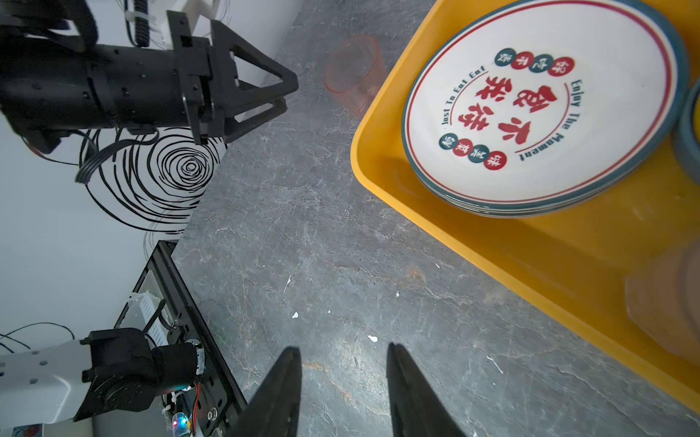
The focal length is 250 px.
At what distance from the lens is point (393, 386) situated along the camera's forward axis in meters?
0.085

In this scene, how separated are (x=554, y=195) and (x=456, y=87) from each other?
148 millimetres

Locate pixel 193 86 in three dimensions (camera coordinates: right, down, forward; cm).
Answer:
(-10.9, -9.0, 18.0)

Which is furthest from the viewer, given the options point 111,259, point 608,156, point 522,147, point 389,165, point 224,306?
point 111,259

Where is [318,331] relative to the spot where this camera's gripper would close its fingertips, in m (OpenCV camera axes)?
(-0.028, 0.087, 0.218)

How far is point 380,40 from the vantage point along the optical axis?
15.19 inches

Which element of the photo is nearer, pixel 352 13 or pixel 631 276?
pixel 631 276

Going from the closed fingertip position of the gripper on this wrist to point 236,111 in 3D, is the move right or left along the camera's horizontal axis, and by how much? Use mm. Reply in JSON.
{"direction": "left", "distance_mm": 89}

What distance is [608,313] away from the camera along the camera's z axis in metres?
0.185

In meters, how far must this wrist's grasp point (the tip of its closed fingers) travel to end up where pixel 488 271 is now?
0.134

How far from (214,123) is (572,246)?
32.4 cm

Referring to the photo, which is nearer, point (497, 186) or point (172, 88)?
point (172, 88)

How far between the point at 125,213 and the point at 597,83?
2.466 ft

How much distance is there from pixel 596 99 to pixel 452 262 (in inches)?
6.76

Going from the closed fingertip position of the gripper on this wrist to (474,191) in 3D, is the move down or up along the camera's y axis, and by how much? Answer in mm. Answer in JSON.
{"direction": "up", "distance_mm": 72}

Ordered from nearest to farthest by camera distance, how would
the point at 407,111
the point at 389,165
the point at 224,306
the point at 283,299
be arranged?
the point at 407,111
the point at 389,165
the point at 283,299
the point at 224,306

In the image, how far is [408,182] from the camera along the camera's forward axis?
11.51 inches

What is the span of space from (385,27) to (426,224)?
337mm

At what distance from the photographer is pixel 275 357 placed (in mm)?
338

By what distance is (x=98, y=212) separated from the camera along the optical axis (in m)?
0.494

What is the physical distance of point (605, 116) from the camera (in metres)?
0.191

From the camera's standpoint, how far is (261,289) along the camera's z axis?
383 millimetres

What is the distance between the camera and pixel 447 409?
225 millimetres

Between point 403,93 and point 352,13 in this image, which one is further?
point 352,13

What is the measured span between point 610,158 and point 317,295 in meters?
0.306

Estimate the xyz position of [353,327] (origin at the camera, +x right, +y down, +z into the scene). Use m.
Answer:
(0.014, 0.123, 0.291)

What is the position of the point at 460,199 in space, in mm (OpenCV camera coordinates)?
(106, -15, 219)
